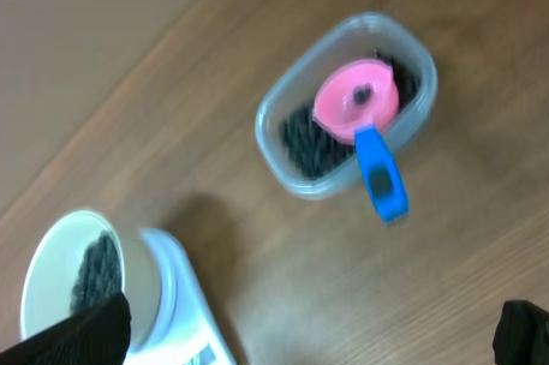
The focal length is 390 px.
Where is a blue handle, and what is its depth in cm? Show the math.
Pixel: (380, 173)
Edges: (365, 179), (397, 167)
Apparent size = sqrt((397 - 365)^2 + (179 - 167)^2) = 34 px
Real size: about 2.5 cm
Distance = focal length * real size / apparent size = 390 * 2.5 / 34 = 28.7 cm
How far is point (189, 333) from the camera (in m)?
0.411
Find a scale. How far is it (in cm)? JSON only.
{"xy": [188, 363], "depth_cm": 40.6}
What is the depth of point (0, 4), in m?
0.455
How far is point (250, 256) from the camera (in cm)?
42.4
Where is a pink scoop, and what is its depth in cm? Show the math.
Pixel: (356, 99)
Edges: (328, 131), (390, 69)
Apparent size = sqrt((390 - 328)^2 + (131 - 69)^2) = 88 px
Real size: about 7.5 cm
Distance = focal length * real size / apparent size = 390 * 7.5 / 88 = 33.2 cm
